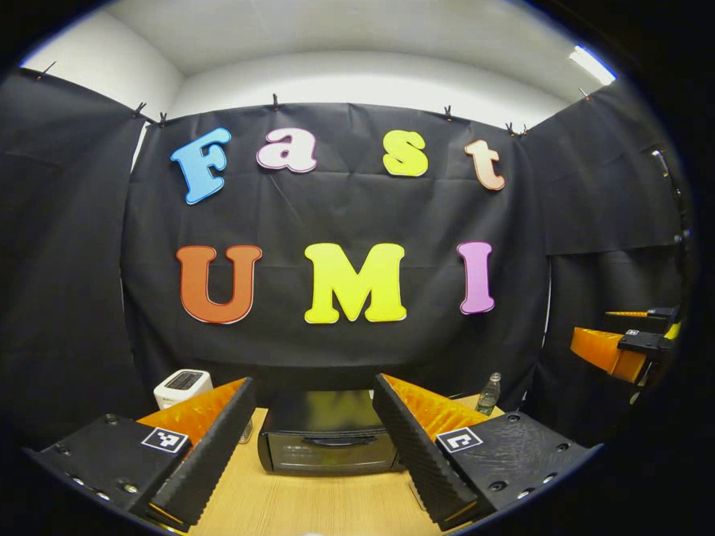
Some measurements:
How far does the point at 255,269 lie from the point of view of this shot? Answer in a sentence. It's about 73.3 centimetres away.
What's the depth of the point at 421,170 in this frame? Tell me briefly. 85.3 centimetres from the camera.
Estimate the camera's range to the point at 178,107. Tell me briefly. Roughly 76.7 centimetres from the viewpoint.
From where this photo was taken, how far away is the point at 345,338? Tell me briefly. Looks like 75.3 centimetres.
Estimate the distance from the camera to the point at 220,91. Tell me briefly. Depth: 80.7 centimetres.
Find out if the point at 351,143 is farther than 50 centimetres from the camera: Yep.
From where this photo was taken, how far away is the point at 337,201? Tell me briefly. Roughly 79.2 centimetres from the viewpoint.
